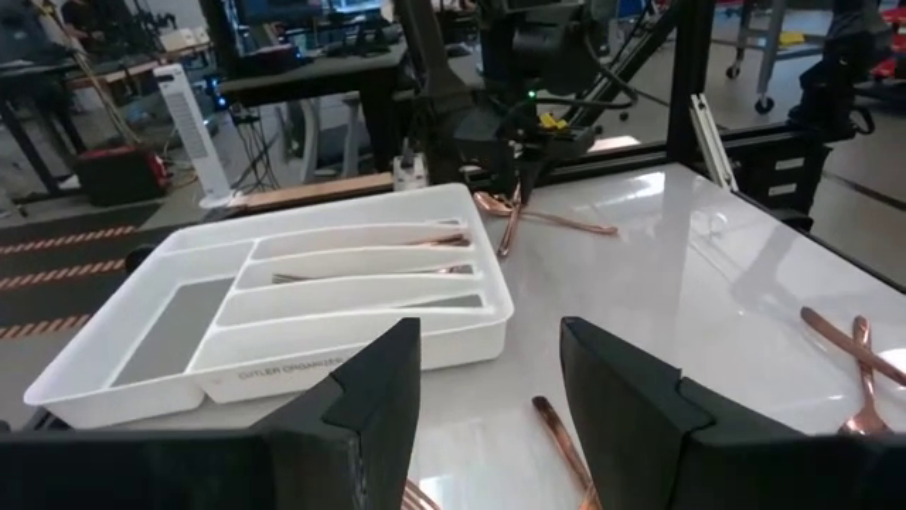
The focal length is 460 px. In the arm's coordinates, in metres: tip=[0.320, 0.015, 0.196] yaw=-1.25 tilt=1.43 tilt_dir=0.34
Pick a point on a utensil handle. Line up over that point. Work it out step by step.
Utensil handle: at (816, 320)
Where the gripper would land: below the picture
Gap right in the picture ≈ 0.255 m
Gap up in the picture ≈ 0.216 m
Picture right, in the arm's axes = (cos(yaw), sin(yaw)) = (cos(-1.25), sin(-1.25)) = (0.315, -0.949)
Picture up, in the arm's axes = (-sin(yaw), cos(yaw)) = (0.949, 0.315)
Move = gap right · picture right + gap up · picture up = 0.255 · (0.315, -0.949) + 0.216 · (0.949, 0.315) = (0.285, -0.174) m
Goal = tip + move = (0.320, 0.015) + (0.285, -0.174) = (0.605, -0.159) m
Distance to move = √(0.285² + (-0.174)²) = 0.334 m
Lined up before moving (within 0.02 m)? 0.334 ≥ 0.02, so no
